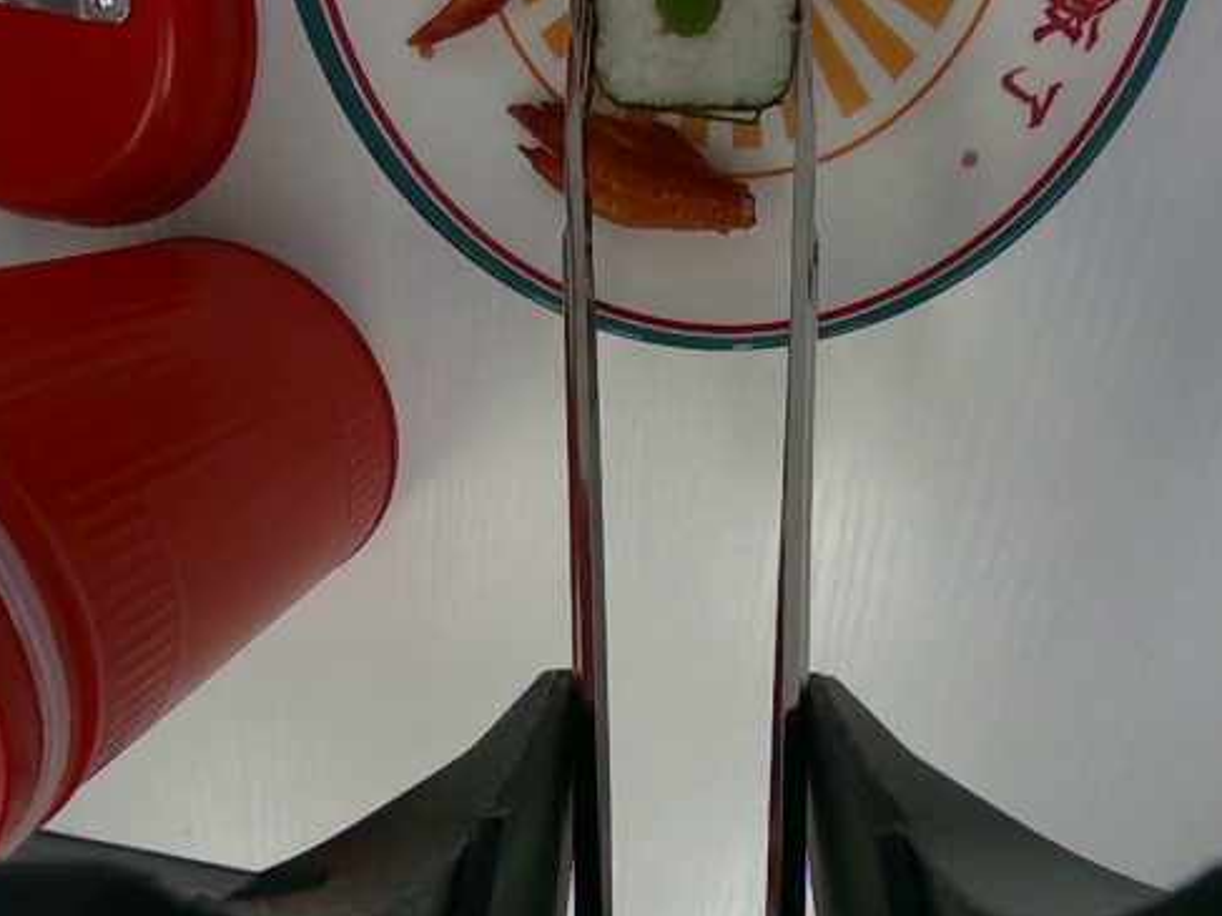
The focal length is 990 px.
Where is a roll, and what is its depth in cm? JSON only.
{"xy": [691, 18], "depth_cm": 20.3}
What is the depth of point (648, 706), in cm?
31.2
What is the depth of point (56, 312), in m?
0.19
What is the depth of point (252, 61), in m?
0.25
